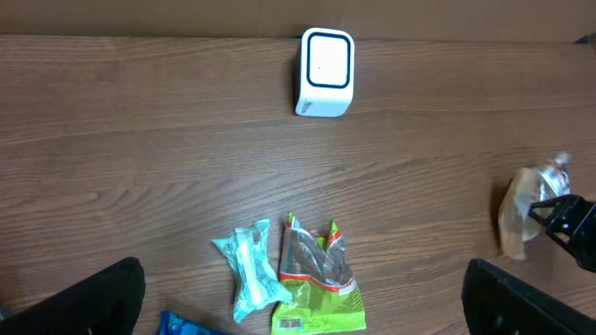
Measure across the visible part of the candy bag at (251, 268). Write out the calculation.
Physical size ≈ 11.1 cm
Edges: (239, 228), (263, 307)
Apparent size = √((263 − 239)² + (307 − 228)²) = 83 px
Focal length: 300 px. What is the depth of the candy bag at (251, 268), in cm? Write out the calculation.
Depth = focal length × physical size / apparent size = 300 × 11.1 / 83 = 40.1 cm
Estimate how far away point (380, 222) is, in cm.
51.4
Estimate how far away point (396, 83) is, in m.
0.603
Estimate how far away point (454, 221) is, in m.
0.549
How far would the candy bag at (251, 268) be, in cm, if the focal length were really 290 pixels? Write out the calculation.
Depth = focal length × physical size / apparent size = 290 × 11.1 / 83 = 38.8 cm
